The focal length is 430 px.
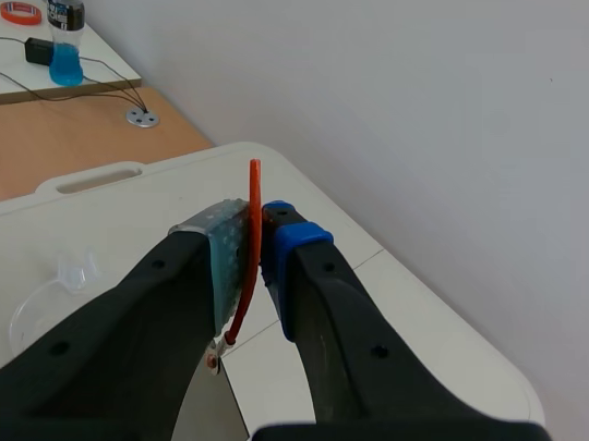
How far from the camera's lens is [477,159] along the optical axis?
1.993 feet

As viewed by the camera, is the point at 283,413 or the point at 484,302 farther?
the point at 484,302

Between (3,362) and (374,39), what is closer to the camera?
(3,362)

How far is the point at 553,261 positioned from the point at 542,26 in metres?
0.31

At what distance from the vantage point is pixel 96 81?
99.9 cm

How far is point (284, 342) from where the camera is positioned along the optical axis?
45.2 cm

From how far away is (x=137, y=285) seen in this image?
80 millimetres

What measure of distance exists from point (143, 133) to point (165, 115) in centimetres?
9.5

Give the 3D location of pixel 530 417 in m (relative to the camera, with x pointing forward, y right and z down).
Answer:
(0.487, 0.270, 0.226)

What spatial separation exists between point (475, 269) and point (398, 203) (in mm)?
160

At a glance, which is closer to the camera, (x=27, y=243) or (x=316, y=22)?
(x=27, y=243)

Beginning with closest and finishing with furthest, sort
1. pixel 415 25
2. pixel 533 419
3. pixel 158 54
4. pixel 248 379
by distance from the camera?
pixel 248 379 → pixel 533 419 → pixel 415 25 → pixel 158 54

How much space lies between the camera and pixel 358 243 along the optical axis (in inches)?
23.42

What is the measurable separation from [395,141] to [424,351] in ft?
1.10

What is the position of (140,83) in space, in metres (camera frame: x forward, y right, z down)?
(1.070, -0.391, -0.349)

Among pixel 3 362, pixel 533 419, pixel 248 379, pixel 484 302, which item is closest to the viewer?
pixel 3 362

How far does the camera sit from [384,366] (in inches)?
2.47

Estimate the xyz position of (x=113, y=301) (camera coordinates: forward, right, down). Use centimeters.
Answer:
(7.5, -3.1, 1.4)

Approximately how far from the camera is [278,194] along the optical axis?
61.1 centimetres

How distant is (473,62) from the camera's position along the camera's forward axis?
22.21 inches

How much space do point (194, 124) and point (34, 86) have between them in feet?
1.14

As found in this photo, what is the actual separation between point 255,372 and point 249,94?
60.8 cm

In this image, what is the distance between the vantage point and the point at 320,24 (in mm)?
701
